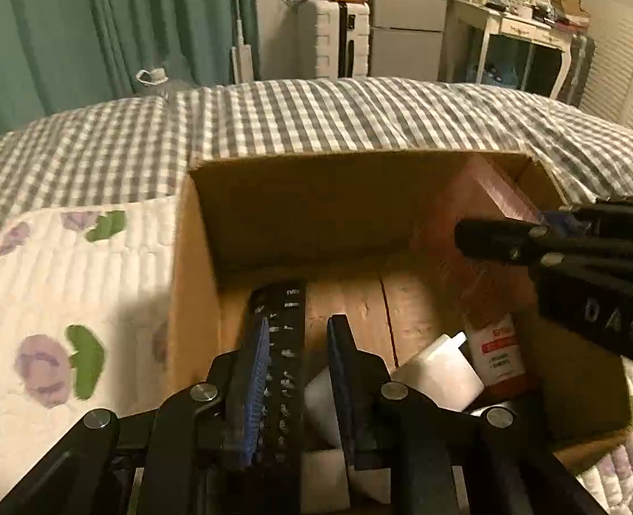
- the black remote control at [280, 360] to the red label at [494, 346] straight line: 139mm
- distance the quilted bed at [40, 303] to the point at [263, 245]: 163mm
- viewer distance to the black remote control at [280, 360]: 187mm
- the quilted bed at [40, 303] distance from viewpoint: 184mm
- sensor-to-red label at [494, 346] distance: 207mm
